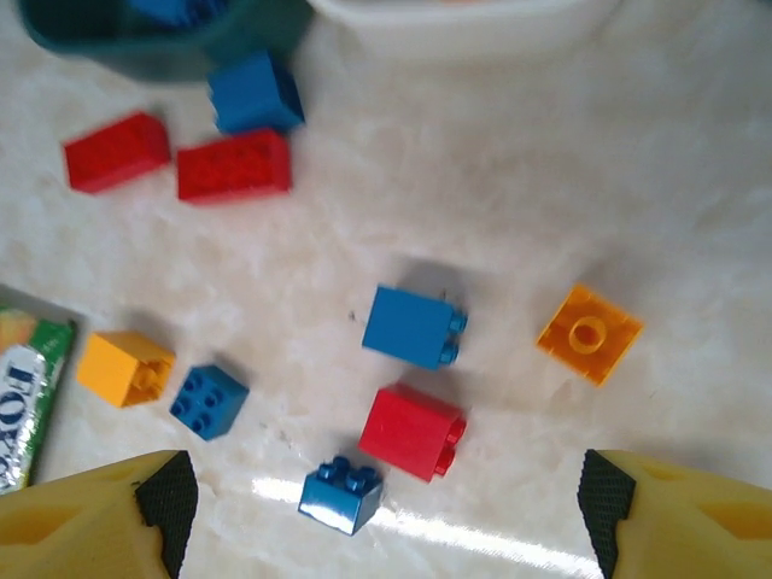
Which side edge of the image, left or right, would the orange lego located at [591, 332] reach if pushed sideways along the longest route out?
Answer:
left
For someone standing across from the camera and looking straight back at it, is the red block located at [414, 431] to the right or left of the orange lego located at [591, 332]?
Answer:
right
